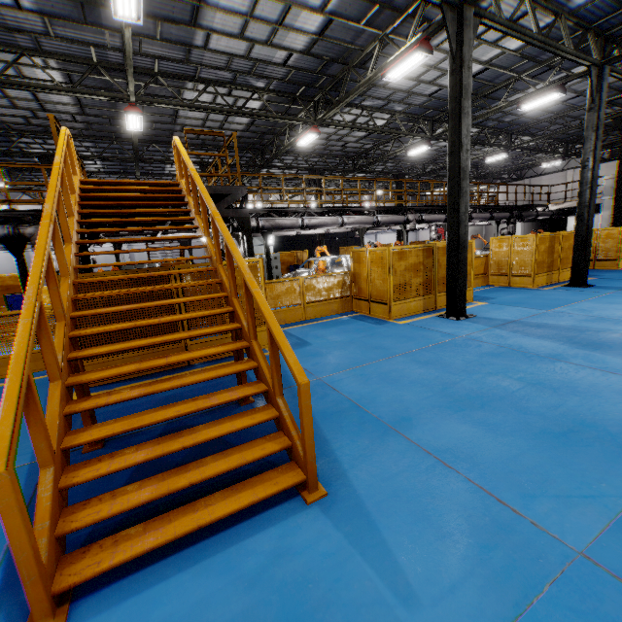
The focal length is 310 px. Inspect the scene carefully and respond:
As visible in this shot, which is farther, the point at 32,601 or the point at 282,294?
the point at 282,294

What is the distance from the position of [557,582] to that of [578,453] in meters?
1.74

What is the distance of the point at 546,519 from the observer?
8.66ft

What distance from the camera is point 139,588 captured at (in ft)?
7.66

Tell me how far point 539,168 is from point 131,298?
1632 inches

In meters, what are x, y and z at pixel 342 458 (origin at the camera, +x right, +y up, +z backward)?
(0.36, -1.70, -3.59)

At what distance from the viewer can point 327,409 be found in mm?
4688

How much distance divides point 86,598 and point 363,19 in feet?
44.9

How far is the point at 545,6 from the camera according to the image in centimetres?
941

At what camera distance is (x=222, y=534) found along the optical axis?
2738mm

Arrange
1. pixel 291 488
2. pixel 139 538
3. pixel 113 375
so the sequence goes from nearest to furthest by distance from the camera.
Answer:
pixel 139 538, pixel 291 488, pixel 113 375

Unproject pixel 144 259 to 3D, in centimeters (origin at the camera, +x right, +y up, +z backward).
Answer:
(-1712, 534, -3195)

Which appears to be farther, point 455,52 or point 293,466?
point 455,52

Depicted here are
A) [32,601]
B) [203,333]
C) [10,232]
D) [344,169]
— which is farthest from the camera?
[344,169]

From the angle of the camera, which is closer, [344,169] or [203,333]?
[203,333]

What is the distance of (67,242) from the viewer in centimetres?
485

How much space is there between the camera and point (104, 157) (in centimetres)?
1711

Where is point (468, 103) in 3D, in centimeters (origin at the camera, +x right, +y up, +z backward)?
(421, 553, -828)

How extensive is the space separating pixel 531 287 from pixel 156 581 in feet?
51.4

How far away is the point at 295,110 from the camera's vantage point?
15578 mm

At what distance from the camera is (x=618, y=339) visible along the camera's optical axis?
21.7 feet

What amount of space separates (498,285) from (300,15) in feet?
42.8

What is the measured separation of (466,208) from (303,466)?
8.55 m
